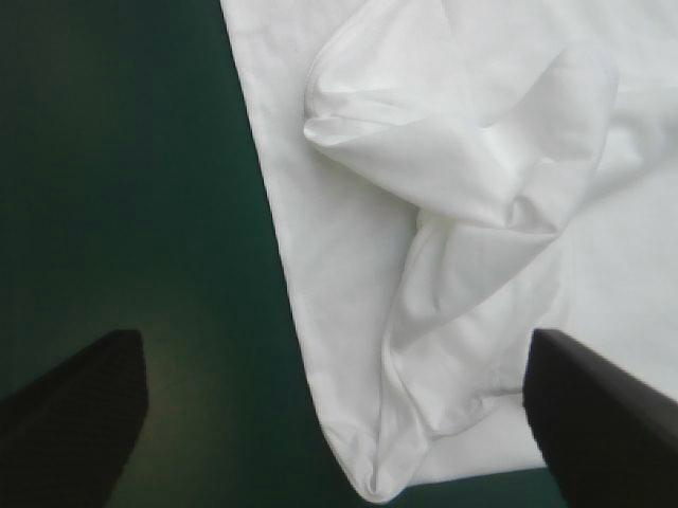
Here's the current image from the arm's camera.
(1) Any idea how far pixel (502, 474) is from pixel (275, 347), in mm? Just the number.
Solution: 127
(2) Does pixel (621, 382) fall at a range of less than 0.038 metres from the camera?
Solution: No
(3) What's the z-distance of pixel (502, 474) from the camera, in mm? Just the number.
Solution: 259
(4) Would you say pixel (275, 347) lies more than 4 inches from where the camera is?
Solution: Yes
